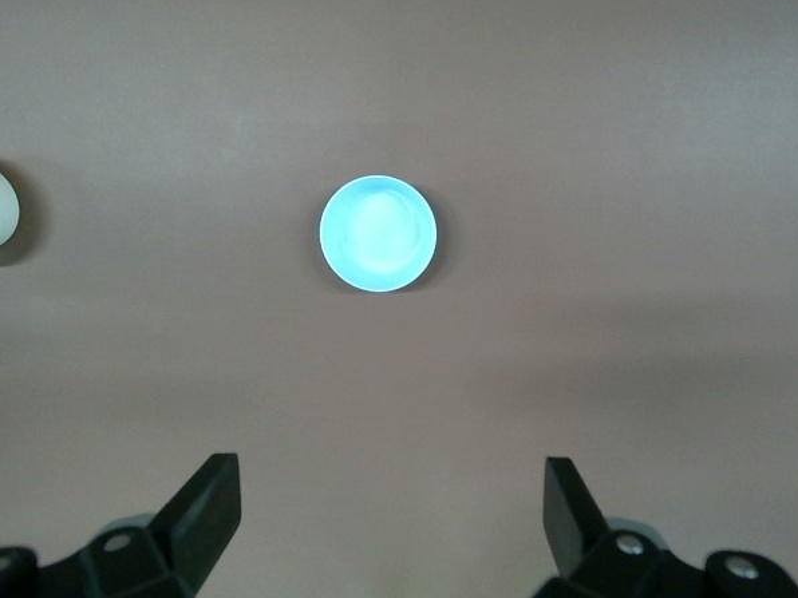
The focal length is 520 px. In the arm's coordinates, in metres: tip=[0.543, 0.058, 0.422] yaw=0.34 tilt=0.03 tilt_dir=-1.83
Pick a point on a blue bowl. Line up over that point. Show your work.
Blue bowl: at (379, 229)
Spot straight below the gripper: (424, 280)
Gap right in the picture: about -0.048 m
Gap up in the picture: about 0.057 m
Picture right, in the arm's axes = (cos(yaw), sin(yaw)) = (cos(0.34), sin(0.34)) = (0.943, 0.333)
Picture up, in the arm's axes = (-sin(yaw), cos(yaw)) = (-0.333, 0.943)
Move = gap right * picture right + gap up * picture up = -0.048 * (0.943, 0.333) + 0.057 * (-0.333, 0.943) = (-0.064, 0.038) m
New position = tip + move = (0.543, 0.058) + (-0.064, 0.038) = (0.479, 0.096) m
Distance to move = sqrt((-0.064)^2 + 0.038^2) = 0.074 m
Already lined up (within 0.02 m)? 0.074 >= 0.02, so no
